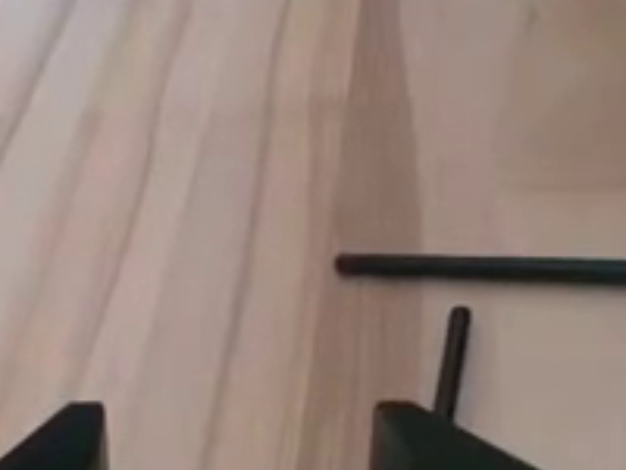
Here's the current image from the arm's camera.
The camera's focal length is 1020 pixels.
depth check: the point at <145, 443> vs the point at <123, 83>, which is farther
point at <123, 83>

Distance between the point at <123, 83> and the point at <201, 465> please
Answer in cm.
16.2

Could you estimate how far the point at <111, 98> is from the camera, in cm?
35.4

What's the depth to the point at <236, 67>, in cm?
35.8

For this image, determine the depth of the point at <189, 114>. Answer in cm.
34.3

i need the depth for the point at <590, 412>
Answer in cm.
24.9

